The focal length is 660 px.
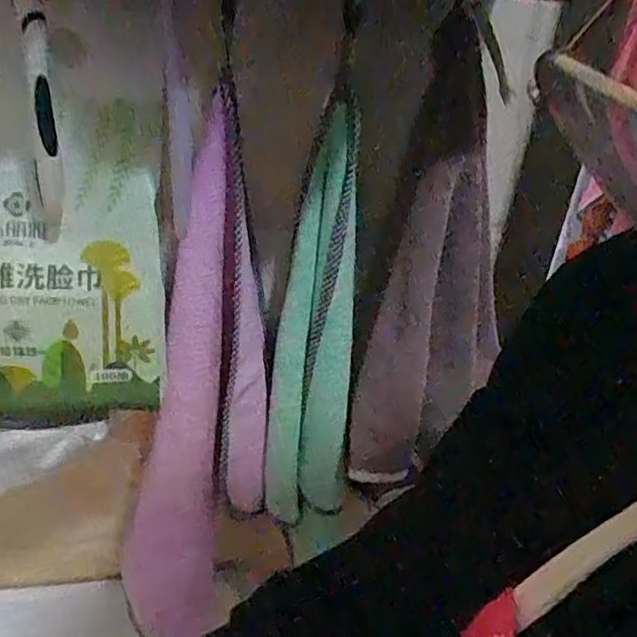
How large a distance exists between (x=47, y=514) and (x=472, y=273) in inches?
16.13

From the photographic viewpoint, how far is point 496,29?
381 mm

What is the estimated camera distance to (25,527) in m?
0.569

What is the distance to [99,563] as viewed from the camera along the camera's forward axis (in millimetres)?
594

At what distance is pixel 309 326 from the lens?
0.448m

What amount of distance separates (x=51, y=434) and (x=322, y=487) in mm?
206

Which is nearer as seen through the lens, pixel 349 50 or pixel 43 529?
pixel 349 50

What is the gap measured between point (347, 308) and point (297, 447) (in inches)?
4.67

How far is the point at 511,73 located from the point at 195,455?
1.058 ft

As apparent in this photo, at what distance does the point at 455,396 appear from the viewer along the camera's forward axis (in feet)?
1.410

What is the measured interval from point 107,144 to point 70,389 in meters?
0.140

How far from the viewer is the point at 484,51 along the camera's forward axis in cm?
38.8

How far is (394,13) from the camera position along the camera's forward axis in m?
0.367

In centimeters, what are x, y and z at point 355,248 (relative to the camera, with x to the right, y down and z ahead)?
(2.4, -4.5, 42.8)

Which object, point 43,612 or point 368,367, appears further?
point 43,612

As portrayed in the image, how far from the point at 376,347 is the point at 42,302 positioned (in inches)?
8.28

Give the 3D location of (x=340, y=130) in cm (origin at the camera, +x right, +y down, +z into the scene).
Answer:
(1.3, -11.5, 40.2)

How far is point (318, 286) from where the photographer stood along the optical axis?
435 millimetres

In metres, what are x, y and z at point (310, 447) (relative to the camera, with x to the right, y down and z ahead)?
(-0.006, 0.096, 0.496)

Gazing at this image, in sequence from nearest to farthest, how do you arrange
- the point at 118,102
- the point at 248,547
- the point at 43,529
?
the point at 118,102, the point at 248,547, the point at 43,529

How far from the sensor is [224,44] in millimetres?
341

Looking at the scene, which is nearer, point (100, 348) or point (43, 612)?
point (100, 348)

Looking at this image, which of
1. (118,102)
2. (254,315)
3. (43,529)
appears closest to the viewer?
(118,102)
